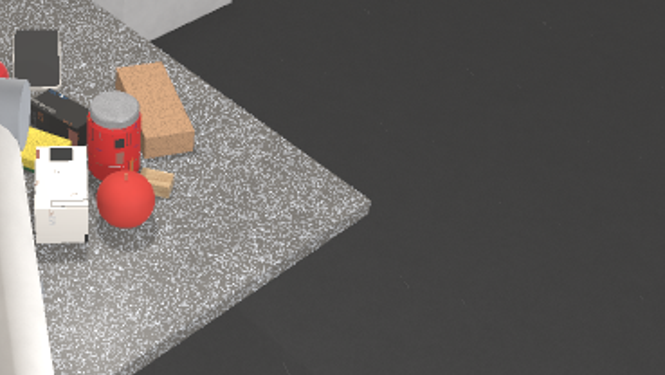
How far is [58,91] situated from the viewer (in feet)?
5.195

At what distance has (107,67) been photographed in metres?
1.644

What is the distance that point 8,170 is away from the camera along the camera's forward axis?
0.816m

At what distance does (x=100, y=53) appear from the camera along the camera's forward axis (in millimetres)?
1668

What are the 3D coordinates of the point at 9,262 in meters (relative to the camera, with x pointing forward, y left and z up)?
(0.778, 0.248, -0.058)

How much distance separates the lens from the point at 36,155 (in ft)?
4.514

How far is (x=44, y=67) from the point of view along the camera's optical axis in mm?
1607

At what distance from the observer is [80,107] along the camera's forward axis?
149.7cm

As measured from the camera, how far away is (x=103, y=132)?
1.385 metres

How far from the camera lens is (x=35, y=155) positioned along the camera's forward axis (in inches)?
56.41
